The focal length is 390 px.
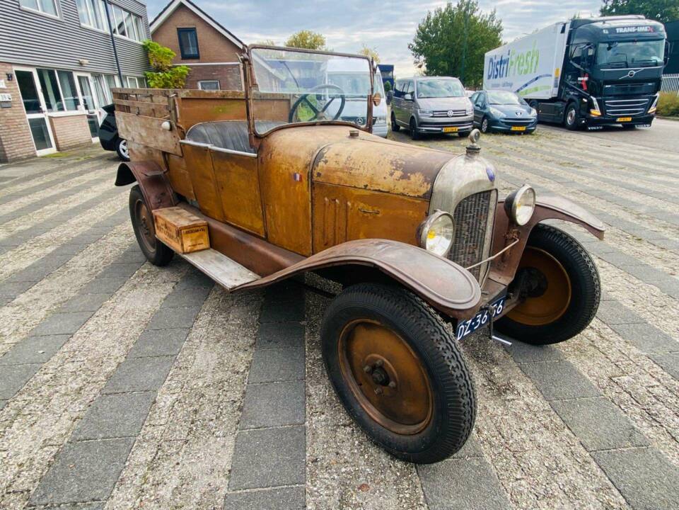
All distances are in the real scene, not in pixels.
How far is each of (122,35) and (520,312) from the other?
65.0ft

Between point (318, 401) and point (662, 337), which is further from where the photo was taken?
point (662, 337)

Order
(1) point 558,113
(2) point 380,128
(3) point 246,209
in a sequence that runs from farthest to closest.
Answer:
(1) point 558,113
(2) point 380,128
(3) point 246,209

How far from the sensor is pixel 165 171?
4188mm

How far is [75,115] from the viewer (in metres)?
12.5

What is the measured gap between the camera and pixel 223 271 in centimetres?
315

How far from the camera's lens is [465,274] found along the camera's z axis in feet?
5.95

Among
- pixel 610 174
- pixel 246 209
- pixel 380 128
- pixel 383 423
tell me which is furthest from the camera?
pixel 380 128

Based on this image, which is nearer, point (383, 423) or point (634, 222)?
point (383, 423)

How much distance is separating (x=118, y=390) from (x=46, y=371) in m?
0.62

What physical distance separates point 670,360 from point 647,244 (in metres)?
2.51

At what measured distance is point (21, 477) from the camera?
74.2 inches

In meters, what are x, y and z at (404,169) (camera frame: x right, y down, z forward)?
(0.37, -0.49, 2.23)

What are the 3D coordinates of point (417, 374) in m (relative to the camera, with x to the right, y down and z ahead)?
(0.37, 0.57, 1.88)

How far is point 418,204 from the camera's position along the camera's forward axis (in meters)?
2.16

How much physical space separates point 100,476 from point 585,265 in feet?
9.80

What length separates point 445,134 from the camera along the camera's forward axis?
12891 millimetres

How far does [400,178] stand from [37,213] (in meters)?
6.54

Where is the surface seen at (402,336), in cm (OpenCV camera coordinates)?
(29, 37, 179)

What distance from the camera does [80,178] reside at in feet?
28.6

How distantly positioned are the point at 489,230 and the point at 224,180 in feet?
7.17

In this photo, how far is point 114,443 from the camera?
2.07 metres

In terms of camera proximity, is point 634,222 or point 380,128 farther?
point 380,128
